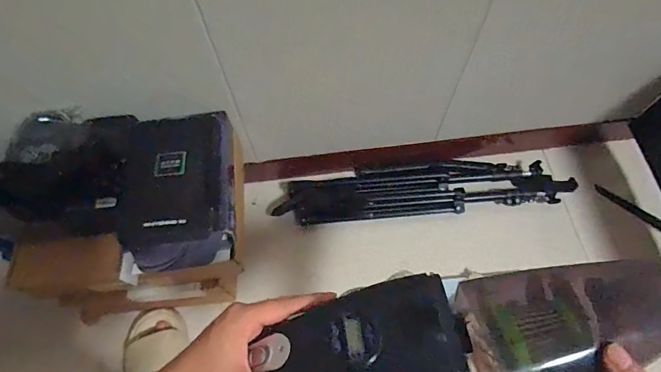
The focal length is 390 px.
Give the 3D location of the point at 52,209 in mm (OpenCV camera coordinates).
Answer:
(-429, 37, 602)

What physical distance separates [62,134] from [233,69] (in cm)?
27.5

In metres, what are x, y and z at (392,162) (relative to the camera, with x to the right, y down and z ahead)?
(0.147, -0.055, 0.927)

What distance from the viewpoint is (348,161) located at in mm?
930

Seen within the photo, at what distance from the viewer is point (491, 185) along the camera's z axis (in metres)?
0.892

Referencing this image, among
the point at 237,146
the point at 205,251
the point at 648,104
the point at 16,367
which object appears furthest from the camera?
the point at 16,367

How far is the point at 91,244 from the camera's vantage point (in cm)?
60.5

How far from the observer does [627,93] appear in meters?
0.791

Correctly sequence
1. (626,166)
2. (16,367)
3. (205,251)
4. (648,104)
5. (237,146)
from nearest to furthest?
(205,251), (237,146), (648,104), (626,166), (16,367)

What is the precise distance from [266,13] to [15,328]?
103.8cm

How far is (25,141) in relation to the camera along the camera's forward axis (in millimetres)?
592

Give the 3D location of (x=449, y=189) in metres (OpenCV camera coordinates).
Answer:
(0.270, 0.007, 0.881)

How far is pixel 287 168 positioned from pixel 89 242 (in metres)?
0.430

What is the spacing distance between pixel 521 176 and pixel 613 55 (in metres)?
0.291

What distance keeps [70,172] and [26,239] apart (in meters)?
0.131

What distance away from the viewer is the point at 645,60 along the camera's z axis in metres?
0.745

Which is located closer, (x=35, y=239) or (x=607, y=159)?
(x=35, y=239)

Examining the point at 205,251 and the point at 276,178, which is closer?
the point at 205,251

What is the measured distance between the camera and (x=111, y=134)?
610mm

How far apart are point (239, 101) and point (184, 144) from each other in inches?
5.13

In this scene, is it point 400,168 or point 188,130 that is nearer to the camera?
point 188,130

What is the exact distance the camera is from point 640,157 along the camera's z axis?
0.896 metres

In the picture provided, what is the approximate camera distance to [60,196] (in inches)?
23.48
